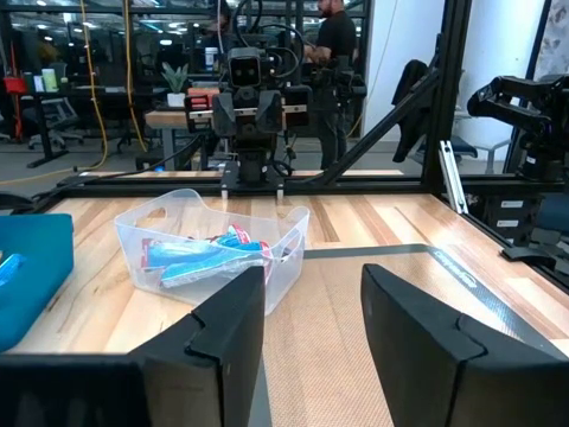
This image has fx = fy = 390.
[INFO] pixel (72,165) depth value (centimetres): 363.7
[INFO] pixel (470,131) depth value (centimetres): 297.5
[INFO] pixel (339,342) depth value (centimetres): 35.9
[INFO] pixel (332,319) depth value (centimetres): 39.1
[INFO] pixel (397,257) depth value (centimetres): 52.1
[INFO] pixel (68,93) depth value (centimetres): 362.2
